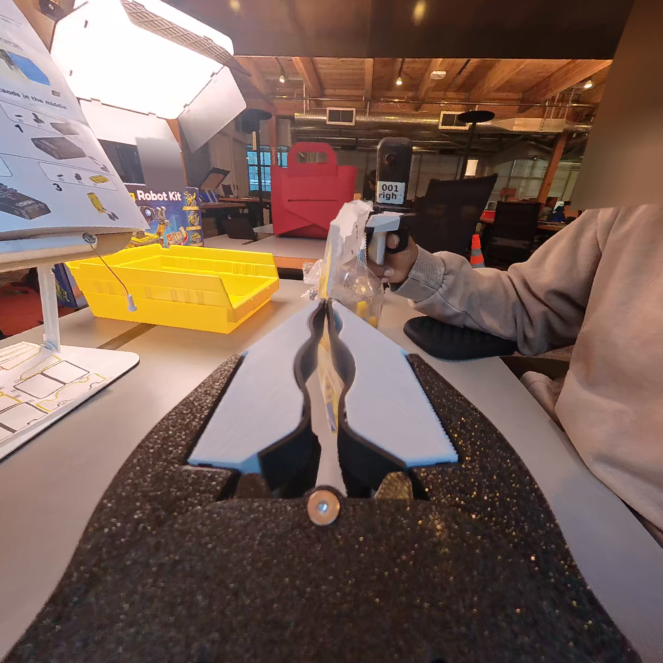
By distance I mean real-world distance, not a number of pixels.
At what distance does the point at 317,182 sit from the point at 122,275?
80.7 centimetres

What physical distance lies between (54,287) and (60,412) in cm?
14.3

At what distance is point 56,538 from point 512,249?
3.858 metres

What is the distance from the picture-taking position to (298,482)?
230mm

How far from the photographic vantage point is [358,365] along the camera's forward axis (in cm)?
9.3

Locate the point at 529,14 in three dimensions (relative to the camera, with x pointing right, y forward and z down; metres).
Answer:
(2.025, 2.840, -3.234)

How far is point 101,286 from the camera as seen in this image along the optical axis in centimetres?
46.8

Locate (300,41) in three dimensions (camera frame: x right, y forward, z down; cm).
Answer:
(-36.2, 325.7, -339.1)

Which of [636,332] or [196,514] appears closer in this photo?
[196,514]

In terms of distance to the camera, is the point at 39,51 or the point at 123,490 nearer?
the point at 123,490

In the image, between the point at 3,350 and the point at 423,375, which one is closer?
the point at 423,375

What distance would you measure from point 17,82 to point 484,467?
0.507 meters

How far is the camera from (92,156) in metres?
0.316

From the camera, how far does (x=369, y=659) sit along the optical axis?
0.120 ft

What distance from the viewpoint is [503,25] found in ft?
9.517

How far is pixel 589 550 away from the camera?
19.6 cm

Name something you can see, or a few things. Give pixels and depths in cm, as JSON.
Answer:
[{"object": "red bag", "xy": [312, 193], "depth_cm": 105.3}, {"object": "grey table", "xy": [143, 376], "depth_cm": 35.1}, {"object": "kit box", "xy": [168, 215], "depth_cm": 64.7}, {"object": "yellow bin", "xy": [172, 283], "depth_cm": 43.6}]

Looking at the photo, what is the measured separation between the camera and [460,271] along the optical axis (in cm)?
44.3
